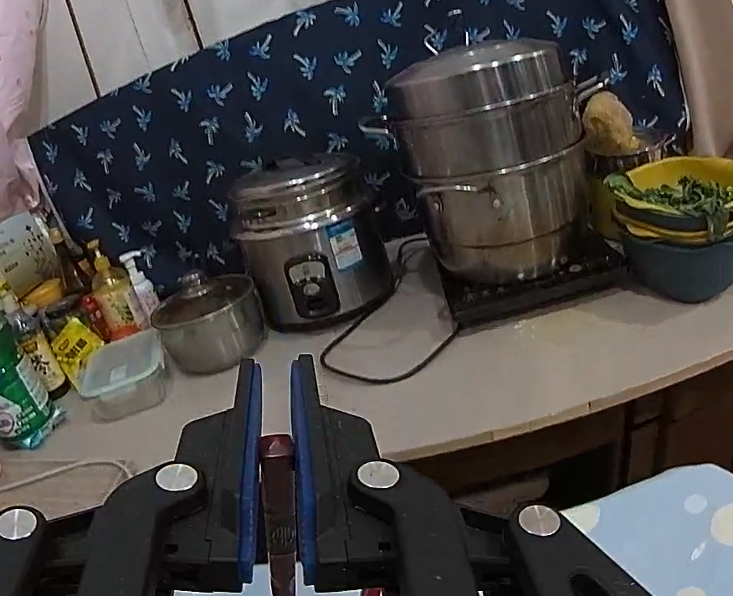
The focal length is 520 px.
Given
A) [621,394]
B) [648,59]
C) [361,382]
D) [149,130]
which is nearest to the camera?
[621,394]

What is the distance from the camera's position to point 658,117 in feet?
2.802

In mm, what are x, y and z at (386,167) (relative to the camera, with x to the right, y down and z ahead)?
(43, -262, 1033)

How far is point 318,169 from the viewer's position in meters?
0.795

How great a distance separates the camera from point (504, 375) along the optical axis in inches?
24.87

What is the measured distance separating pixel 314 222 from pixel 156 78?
0.505 metres

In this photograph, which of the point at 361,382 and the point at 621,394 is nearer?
the point at 621,394

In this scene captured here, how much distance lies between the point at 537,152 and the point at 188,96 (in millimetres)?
701

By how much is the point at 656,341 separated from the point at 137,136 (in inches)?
40.79

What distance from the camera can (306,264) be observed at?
2.638 ft

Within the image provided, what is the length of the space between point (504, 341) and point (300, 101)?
606mm

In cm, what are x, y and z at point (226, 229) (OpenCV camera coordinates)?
(-31.1, -15.1, 111.9)

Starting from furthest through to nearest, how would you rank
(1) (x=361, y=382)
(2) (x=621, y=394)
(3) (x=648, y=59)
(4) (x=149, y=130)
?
(4) (x=149, y=130)
(3) (x=648, y=59)
(1) (x=361, y=382)
(2) (x=621, y=394)

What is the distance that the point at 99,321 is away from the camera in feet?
3.076

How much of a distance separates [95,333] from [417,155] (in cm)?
69.5

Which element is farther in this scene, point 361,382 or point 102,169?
point 102,169

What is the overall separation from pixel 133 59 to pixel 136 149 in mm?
231

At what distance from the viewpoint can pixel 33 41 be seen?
91.9 centimetres

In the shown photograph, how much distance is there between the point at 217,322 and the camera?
0.798 metres

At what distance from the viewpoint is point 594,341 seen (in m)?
0.635

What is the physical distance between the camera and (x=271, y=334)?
90.5 centimetres

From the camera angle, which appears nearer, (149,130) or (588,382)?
(588,382)

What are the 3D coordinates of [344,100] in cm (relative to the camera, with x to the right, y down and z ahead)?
(-3.6, -38.3, 96.4)
